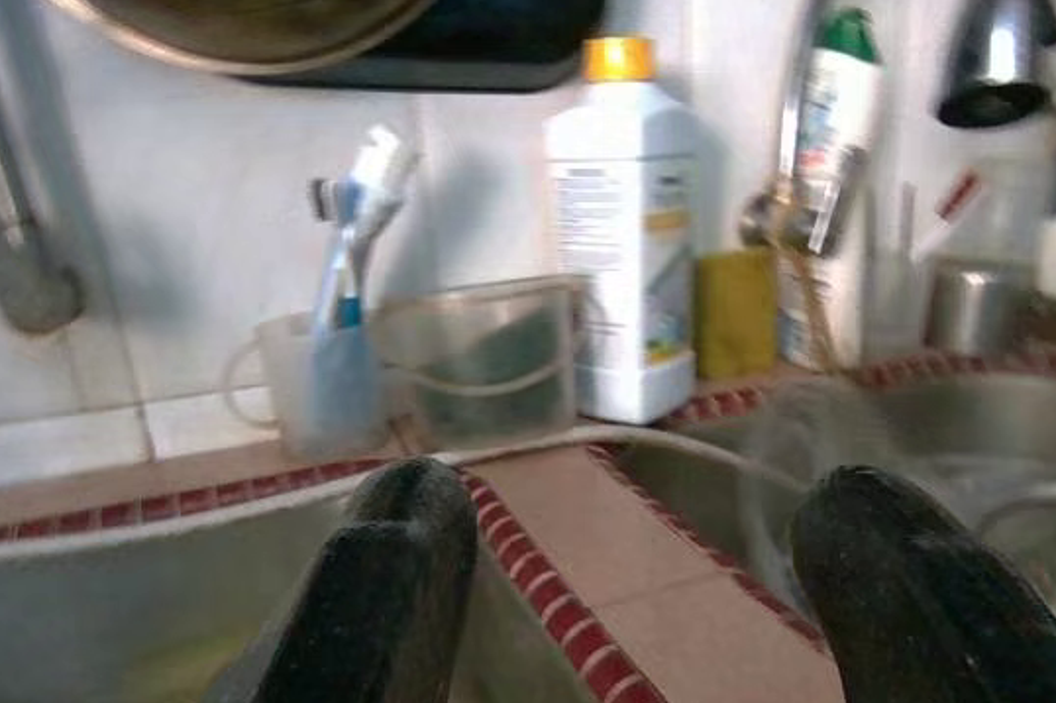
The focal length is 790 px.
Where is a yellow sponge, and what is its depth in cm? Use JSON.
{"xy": [737, 281], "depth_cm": 57.5}
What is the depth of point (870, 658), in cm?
8.3
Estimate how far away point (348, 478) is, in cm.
44.5
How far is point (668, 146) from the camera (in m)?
0.459
